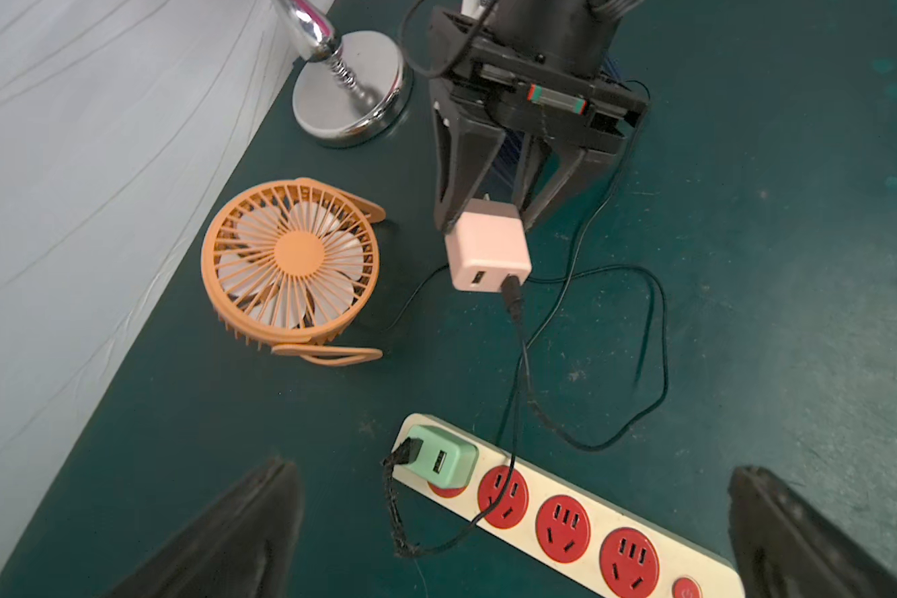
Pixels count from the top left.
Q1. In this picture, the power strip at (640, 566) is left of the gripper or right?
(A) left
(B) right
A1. B

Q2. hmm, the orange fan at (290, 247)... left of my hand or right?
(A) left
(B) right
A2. A

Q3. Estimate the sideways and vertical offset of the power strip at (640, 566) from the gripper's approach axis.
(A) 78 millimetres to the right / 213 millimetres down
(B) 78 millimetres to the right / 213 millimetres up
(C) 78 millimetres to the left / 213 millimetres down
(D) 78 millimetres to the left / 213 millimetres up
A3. A

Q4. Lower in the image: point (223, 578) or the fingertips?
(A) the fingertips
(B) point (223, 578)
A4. B

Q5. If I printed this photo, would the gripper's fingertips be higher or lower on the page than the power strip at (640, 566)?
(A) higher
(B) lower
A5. A

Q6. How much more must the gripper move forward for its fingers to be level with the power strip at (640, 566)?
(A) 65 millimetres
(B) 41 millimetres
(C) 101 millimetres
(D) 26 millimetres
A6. C

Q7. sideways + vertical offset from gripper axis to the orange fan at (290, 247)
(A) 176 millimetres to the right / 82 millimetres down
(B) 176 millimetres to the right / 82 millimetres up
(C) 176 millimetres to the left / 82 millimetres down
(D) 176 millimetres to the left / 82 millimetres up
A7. C

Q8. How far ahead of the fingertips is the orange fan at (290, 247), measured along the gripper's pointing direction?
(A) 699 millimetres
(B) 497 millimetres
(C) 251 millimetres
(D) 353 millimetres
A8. C

